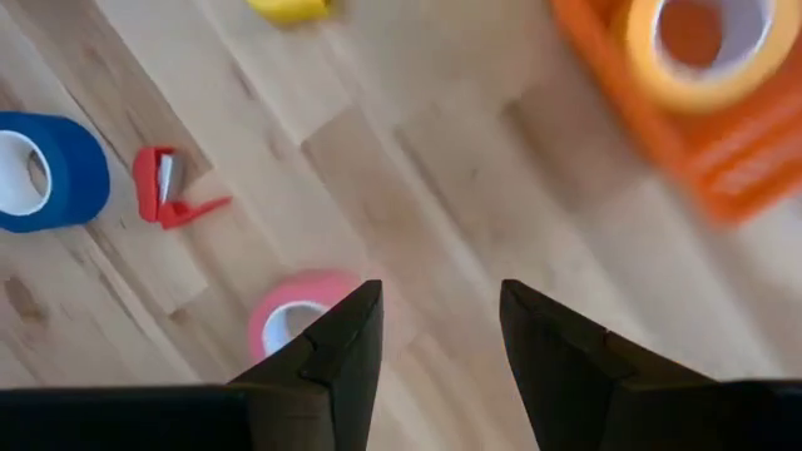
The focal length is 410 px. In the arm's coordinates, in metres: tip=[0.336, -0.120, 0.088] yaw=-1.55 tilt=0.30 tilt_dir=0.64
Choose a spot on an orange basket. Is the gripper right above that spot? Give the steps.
Orange basket: pixel (728, 150)
Where the gripper would land: (464, 239)
Gap right in the image ≈ 0.116 m
Gap up in the image ≈ 0.045 m
Image right, in the arm's axes = (cos(yaw), sin(yaw)) = (cos(-1.55), sin(-1.55)) = (0.021, -1.000)
Image up, in the arm's axes = (-sin(yaw), cos(yaw)) = (1.000, 0.021)
Move = gap right × image right + gap up × image up = 0.116 × (0.021, -1.000) + 0.045 × (1.000, 0.021) = (0.047, -0.115) m
New position = tip + move = (0.336, -0.120) + (0.047, -0.115) = (0.383, -0.235) m
Length of the move = √(0.047² + (-0.115)²) = 0.124 m
Lined up (within 0.02 m)? 0.124 ≥ 0.02, so no
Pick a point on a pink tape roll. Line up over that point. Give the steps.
Pink tape roll: pixel (313, 290)
Where the gripper would land: (464, 239)
Gap right in the image ≈ -0.076 m
Gap up in the image ≈ -0.026 m
Image right, in the arm's axes = (cos(yaw), sin(yaw)) = (cos(-1.55), sin(-1.55)) = (0.021, -1.000)
Image up, in the arm's axes = (-sin(yaw), cos(yaw)) = (1.000, 0.021)
Move = gap right × image right + gap up × image up = -0.076 × (0.021, -1.000) + (-0.026) × (1.000, 0.021) = (-0.028, 0.075) m
New position = tip + move = (0.336, -0.120) + (-0.028, 0.075) = (0.308, -0.045) m
Length of the move = √((-0.028)² + 0.075²) = 0.080 m
Lined up already (within 0.02 m)? 0.080 ≥ 0.02, so no
